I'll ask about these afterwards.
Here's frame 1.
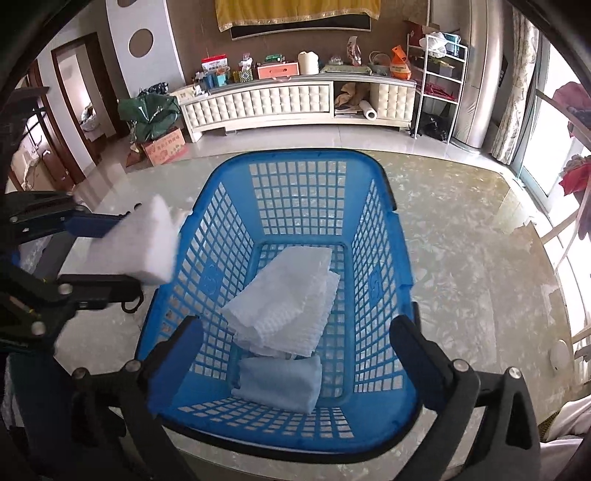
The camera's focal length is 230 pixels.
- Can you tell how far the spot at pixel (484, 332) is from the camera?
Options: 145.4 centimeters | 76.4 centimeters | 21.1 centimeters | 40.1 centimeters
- 21.1 centimeters
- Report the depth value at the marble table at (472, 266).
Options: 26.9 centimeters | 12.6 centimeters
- 26.9 centimeters
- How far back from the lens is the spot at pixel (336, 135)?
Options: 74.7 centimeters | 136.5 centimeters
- 136.5 centimeters
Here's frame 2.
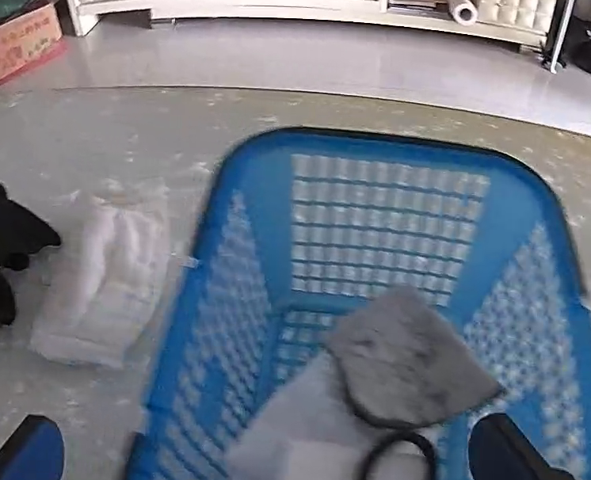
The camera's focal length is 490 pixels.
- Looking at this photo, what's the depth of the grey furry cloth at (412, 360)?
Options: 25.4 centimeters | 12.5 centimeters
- 25.4 centimeters
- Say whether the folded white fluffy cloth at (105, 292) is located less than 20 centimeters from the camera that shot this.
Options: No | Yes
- No
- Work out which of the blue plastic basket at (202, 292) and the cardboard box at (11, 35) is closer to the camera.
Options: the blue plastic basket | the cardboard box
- the blue plastic basket
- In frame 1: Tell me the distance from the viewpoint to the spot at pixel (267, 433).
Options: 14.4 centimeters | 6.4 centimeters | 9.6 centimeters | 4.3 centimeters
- 9.6 centimeters
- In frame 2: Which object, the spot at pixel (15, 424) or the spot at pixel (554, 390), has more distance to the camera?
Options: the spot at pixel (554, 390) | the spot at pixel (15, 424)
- the spot at pixel (15, 424)
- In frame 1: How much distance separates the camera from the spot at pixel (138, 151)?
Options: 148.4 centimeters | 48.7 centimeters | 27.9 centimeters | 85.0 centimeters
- 148.4 centimeters
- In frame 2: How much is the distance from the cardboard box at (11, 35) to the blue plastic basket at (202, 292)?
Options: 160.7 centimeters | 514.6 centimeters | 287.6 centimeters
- 160.7 centimeters
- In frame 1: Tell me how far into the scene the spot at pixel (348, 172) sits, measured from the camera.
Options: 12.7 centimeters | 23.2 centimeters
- 23.2 centimeters
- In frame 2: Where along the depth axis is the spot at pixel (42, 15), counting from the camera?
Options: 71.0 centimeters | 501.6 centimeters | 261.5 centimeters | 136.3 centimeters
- 136.3 centimeters
